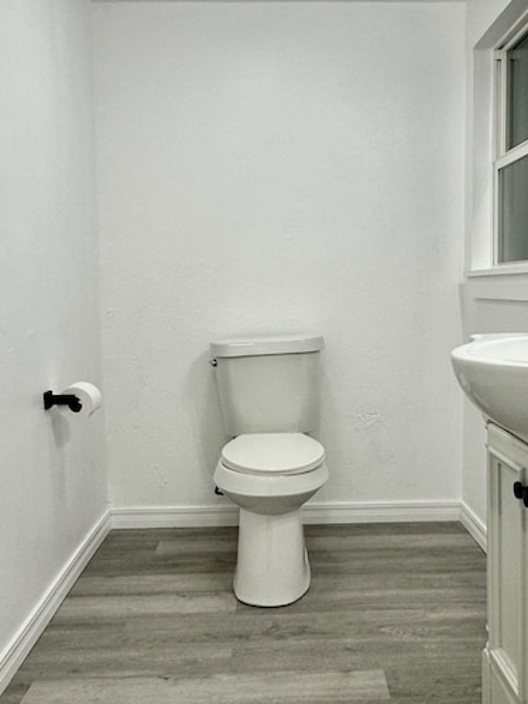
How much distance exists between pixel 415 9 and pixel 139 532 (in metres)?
2.37

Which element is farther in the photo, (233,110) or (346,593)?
(233,110)

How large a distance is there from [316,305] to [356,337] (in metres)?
0.21

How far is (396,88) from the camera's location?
2.35m

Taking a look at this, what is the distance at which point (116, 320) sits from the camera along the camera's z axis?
250 cm

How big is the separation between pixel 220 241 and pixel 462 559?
1503 millimetres

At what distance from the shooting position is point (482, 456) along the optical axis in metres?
2.27

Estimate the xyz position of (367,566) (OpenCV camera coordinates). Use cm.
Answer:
(37, 75, 214)

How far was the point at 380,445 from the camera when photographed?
2516 mm

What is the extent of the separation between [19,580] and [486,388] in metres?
1.37

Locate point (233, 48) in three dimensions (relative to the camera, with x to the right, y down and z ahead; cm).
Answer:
(-12, -119, 235)

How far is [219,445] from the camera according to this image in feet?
8.32

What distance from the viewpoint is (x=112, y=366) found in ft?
8.28

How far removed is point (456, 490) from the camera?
2.51 metres

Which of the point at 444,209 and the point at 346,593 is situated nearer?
the point at 346,593

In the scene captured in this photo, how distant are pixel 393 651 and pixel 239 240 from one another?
1552mm

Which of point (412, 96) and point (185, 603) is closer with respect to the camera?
point (185, 603)

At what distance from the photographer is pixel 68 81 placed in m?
2.12

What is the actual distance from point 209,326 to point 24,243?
884 mm

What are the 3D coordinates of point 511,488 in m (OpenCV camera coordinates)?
(0.49, 0.27, 1.17)

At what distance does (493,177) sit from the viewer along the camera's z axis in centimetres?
228
